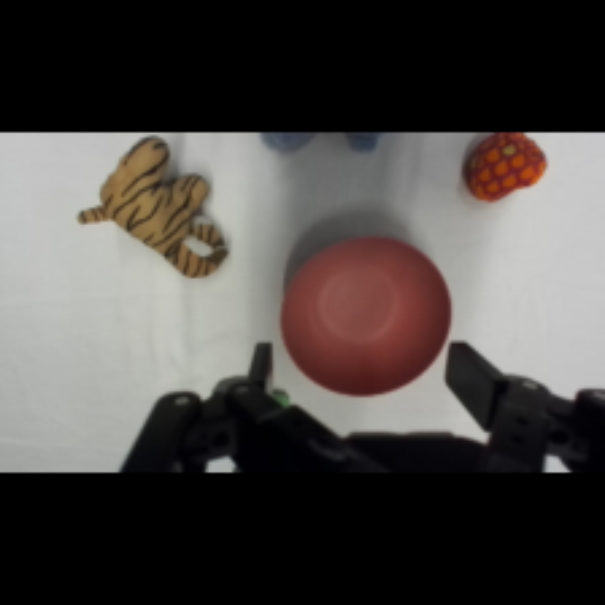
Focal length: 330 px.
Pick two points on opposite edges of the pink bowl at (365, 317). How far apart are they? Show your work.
Real size ≈ 17.6 cm
Edges: (307, 375), (426, 257)
Size in the image = sqrt((426 - 307)^2 + (375 - 257)^2) = 168 px
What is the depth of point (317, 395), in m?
0.43
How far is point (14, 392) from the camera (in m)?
0.43
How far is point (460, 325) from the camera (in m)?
0.40
